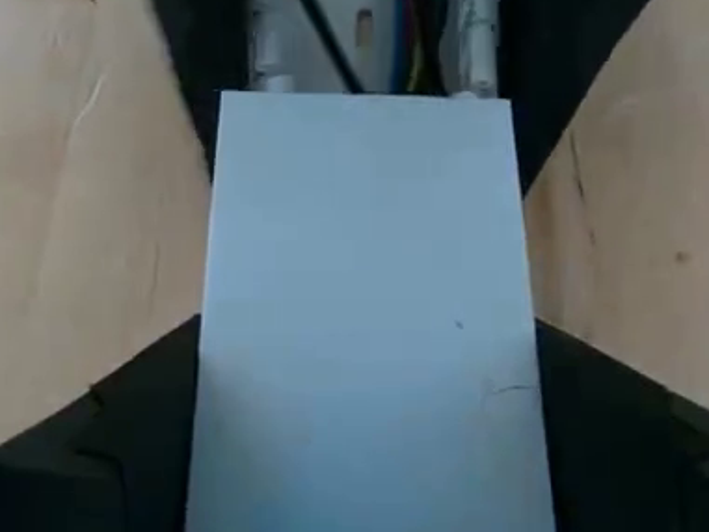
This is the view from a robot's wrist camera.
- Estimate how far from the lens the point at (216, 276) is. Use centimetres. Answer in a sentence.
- The point at (216, 276) has a depth from the camera of 8.9 centimeters.
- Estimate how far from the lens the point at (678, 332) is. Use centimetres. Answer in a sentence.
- The point at (678, 332) has a depth from the camera of 13.3 centimeters.
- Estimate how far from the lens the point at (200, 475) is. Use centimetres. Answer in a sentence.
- The point at (200, 475) has a depth from the camera of 7.9 centimeters.
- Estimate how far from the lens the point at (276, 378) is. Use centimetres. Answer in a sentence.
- The point at (276, 378) has a depth from the camera of 8.3 centimeters.
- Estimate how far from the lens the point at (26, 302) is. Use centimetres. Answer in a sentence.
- The point at (26, 302) has a depth from the camera of 12.5 centimeters.
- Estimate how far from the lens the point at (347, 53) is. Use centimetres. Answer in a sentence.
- The point at (347, 53) has a depth from the camera of 11.4 centimeters.
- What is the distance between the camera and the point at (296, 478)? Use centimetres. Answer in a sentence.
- The distance between the lens and the point at (296, 478) is 7.9 centimeters.
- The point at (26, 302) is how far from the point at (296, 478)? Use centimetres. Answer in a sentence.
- As the crow flies, the point at (296, 478) to the point at (26, 302) is 8.1 centimeters.
